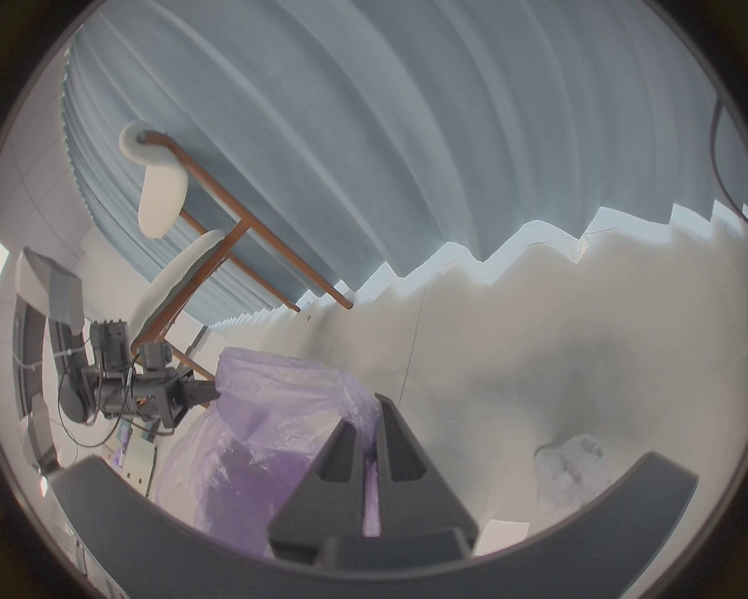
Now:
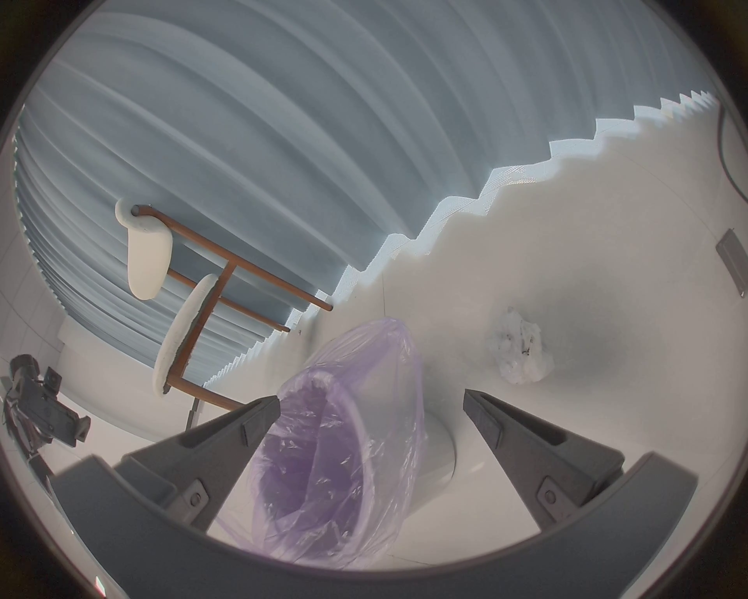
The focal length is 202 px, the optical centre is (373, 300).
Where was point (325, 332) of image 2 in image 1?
[336, 329]
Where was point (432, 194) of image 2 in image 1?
[522, 210]
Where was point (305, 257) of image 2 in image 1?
[336, 238]
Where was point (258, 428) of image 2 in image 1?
on the gripper
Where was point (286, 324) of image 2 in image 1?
[298, 303]
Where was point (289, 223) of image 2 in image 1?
[326, 190]
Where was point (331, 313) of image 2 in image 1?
[348, 312]
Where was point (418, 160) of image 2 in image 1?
[521, 160]
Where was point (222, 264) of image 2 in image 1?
[236, 220]
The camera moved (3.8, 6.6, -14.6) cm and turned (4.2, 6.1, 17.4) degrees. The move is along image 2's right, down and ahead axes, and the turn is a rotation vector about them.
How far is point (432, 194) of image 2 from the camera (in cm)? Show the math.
Match in image 1: (522, 210)
Lens distortion: too large to triangulate
Estimated depth ≈ 55.3 cm
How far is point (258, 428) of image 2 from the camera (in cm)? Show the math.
Match in image 1: it moves with the camera, so can't triangulate
Estimated depth ≈ 7.1 cm
